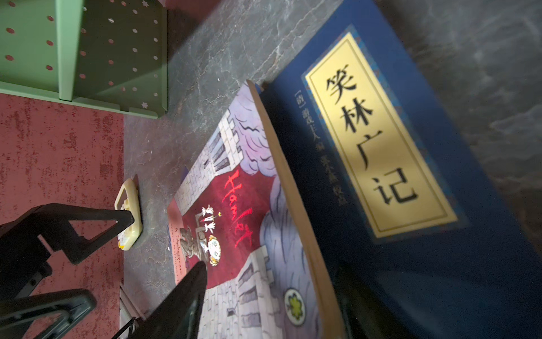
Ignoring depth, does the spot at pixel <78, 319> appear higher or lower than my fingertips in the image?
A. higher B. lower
B

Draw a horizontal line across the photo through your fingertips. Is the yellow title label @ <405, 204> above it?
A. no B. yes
B

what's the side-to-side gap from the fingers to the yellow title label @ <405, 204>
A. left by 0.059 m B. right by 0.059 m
B

